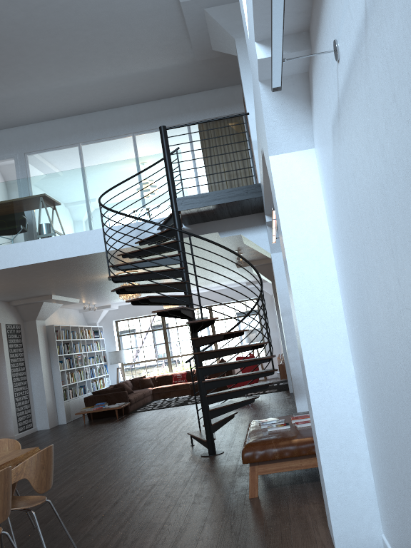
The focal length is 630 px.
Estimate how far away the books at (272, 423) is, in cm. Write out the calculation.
Edge pixels: (259, 424), (284, 421)
Real span ≈ 26.2 cm
Span in pixels = √((284 - 259)² + (424 - 421)²) = 25 px
Depth = focal length · real span / span in pixels = 630 · 26.2 / 25 = 660.2 cm
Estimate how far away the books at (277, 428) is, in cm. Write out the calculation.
Edge pixels: (267, 430), (290, 425)
Real span ≈ 23.0 cm
Span in pixels = √((290 - 267)² + (430 - 425)²) = 24 px
Depth = focal length · real span / span in pixels = 630 · 23.0 / 24 = 603.8 cm
